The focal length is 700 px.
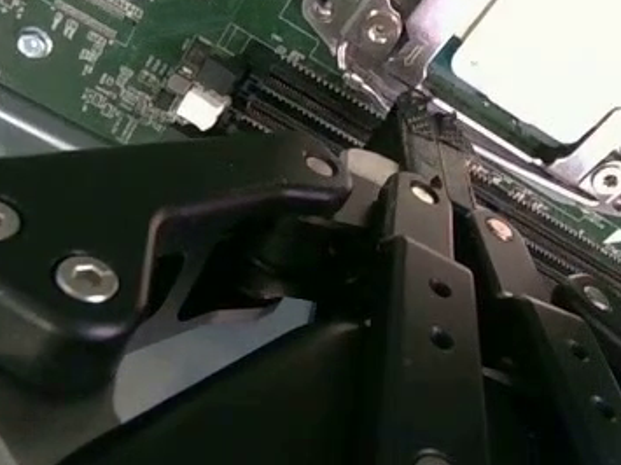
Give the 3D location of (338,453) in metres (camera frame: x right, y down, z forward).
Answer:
(0.003, 0.022, 0.071)

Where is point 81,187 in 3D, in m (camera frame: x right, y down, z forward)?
(-0.027, -0.005, 0.084)

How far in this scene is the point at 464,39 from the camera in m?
0.146

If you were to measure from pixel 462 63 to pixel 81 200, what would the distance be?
9.6cm

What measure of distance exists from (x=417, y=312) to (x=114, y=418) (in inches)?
1.42

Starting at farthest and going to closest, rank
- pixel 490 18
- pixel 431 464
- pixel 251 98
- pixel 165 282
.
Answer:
1. pixel 251 98
2. pixel 490 18
3. pixel 165 282
4. pixel 431 464

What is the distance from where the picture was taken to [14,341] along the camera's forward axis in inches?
2.73

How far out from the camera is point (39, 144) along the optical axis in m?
0.175

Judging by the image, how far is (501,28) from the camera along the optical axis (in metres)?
0.143

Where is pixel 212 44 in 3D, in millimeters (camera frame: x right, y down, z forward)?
(-23, -44, 162)

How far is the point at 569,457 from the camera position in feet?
0.249

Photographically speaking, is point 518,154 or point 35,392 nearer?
point 35,392

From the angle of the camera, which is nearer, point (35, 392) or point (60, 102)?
point (35, 392)

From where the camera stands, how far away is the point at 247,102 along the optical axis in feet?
0.535

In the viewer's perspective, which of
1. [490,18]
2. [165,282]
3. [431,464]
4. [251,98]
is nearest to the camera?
[431,464]

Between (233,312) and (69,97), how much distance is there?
0.310 feet

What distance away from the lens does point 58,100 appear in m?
0.177

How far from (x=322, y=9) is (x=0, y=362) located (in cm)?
10.9

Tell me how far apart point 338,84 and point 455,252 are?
0.061m

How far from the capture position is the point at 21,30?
0.165 meters

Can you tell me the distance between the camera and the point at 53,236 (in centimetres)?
7.5

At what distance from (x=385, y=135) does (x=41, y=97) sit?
0.088m
